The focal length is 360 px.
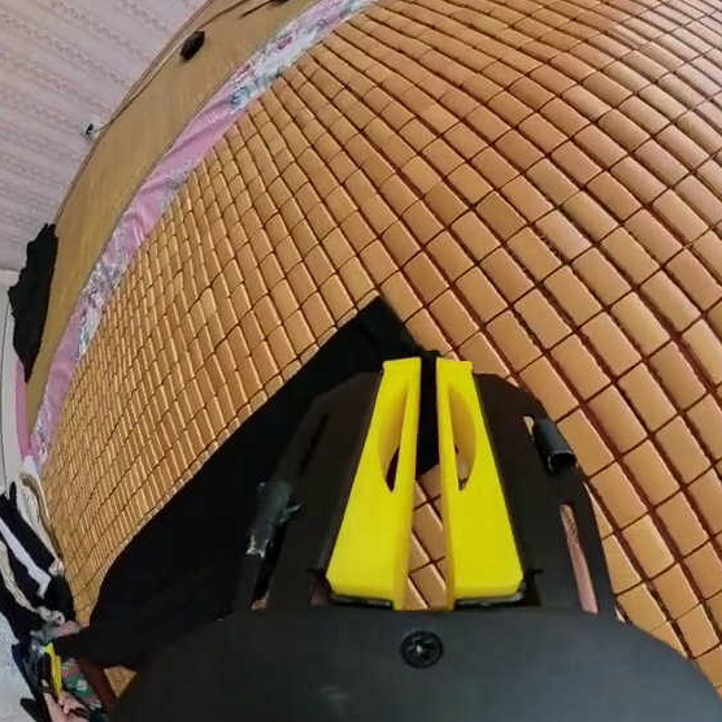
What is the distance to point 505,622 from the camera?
4.4 cm

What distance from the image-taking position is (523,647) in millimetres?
40

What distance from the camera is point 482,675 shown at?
0.038 metres

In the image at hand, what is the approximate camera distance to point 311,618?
0.050 metres

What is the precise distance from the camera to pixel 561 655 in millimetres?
37

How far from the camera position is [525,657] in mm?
38

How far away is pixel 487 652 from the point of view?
4.0cm
